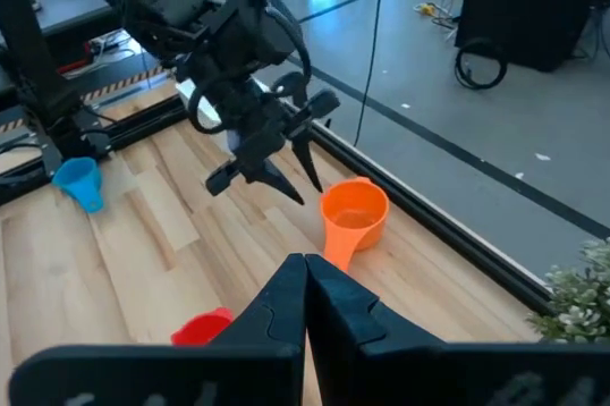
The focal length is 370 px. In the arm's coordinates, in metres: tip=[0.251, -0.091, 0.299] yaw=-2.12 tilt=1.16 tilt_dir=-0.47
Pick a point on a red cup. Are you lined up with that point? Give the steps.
Red cup: pixel (205, 326)
Going straight down, the gripper lands: below the picture
Error right in the picture ≈ -0.129 m
Error up in the picture ≈ 0.126 m
Picture right, in the arm's axes = (cos(yaw), sin(yaw)) = (cos(-2.12), sin(-2.12)) = (-0.522, -0.853)
Picture up, in the arm's axes = (-sin(yaw), cos(yaw)) = (0.853, -0.522)
Move = error right × picture right + error up × picture up = -0.129 × (-0.522, -0.853) + 0.126 × (0.853, -0.522) = (0.175, 0.044) m
Target = tip + move = (0.251, -0.091) + (0.175, 0.044) = (0.426, -0.047) m
Length of the move = √(0.175² + 0.044²) = 0.180 m
Lined up (within 0.02 m)? 0.180 ≥ 0.02, so no
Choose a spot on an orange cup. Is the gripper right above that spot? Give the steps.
Orange cup: pixel (355, 201)
Going straight down, the gripper lands: below the picture
Error right in the picture ≈ 0.057 m
Error up in the picture ≈ 0.295 m
Picture right, in the arm's axes = (cos(yaw), sin(yaw)) = (cos(-2.12), sin(-2.12)) = (-0.522, -0.853)
Picture up, in the arm's axes = (-sin(yaw), cos(yaw)) = (0.853, -0.522)
Move = error right × picture right + error up × picture up = 0.057 × (-0.522, -0.853) + 0.295 × (0.853, -0.522) = (0.222, -0.203) m
Target = tip + move = (0.251, -0.091) + (0.222, -0.203) = (0.473, -0.294) m
Length of the move = √(0.222² + (-0.203)²) = 0.301 m
Lined up (within 0.02 m)? 0.301 ≥ 0.02, so no
